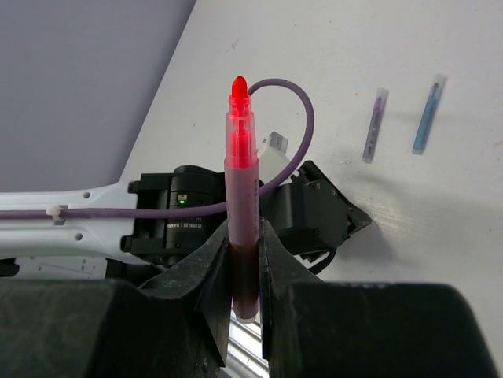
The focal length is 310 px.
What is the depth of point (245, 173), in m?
0.096
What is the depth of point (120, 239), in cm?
23.7
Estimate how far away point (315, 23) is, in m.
0.603
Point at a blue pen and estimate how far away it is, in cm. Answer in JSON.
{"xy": [438, 82], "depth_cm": 43.5}
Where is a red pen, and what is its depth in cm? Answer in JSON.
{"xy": [241, 159], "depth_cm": 9.3}
